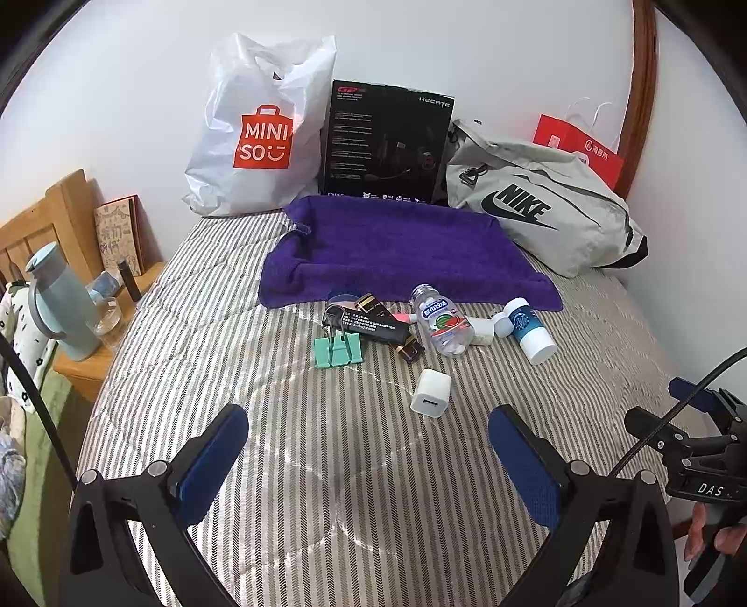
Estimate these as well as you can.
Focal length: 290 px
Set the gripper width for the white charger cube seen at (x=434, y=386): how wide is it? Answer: 3 cm.
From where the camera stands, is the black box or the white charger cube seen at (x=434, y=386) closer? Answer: The white charger cube.
